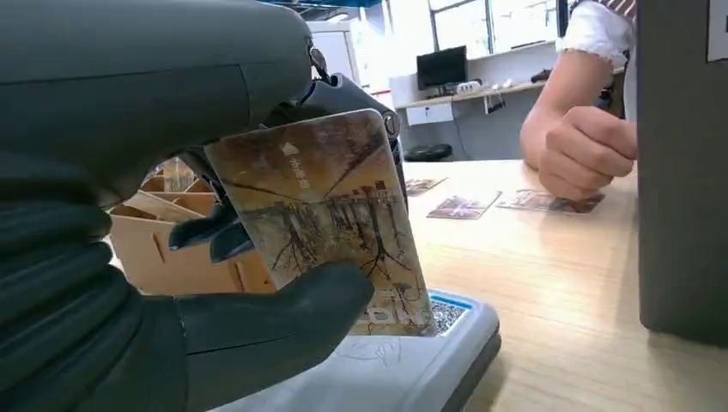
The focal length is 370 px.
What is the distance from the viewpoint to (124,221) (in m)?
0.306

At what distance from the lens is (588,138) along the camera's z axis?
277mm

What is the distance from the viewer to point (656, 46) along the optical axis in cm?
13.0

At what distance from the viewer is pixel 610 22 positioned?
51.2 cm

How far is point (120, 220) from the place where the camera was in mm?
310

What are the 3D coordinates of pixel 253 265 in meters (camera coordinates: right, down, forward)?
(-0.075, 0.037, 0.237)

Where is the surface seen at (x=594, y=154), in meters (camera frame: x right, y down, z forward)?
(0.167, -0.039, 0.271)

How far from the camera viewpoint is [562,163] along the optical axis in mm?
294

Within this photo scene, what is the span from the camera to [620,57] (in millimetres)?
519

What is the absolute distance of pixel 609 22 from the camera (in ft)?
1.681
